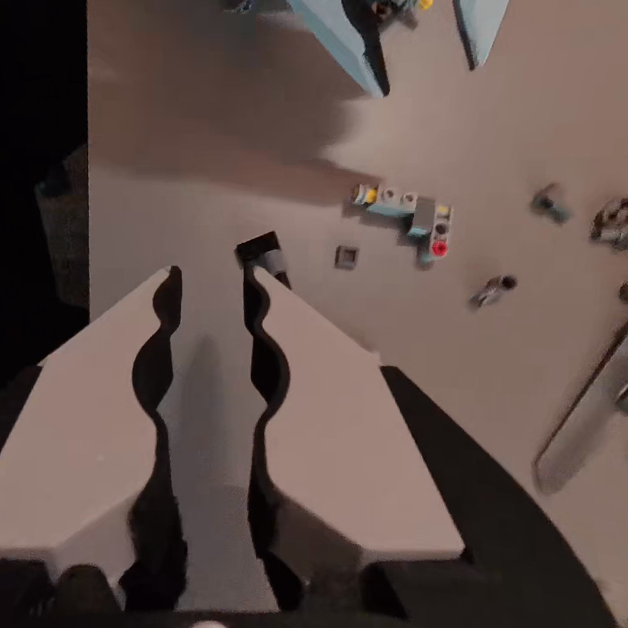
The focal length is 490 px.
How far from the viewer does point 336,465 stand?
0.077 m

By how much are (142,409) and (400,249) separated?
14.8 cm

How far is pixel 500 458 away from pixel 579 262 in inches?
3.38

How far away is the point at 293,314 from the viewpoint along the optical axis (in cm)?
11.1

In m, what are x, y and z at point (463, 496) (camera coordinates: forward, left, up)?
(0.076, -0.020, -0.027)

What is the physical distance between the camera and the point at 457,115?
0.722 feet

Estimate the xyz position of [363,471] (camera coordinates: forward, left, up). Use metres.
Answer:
(0.076, -0.006, -0.024)

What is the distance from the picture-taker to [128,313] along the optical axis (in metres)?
0.102

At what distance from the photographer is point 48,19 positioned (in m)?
0.346

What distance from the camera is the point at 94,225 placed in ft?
0.577

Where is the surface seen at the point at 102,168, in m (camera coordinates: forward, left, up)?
(0.179, 0.085, 0.057)

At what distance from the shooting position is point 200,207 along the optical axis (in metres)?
0.188

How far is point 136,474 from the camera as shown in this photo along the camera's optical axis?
68 mm

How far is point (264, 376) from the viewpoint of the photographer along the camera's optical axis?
0.353ft
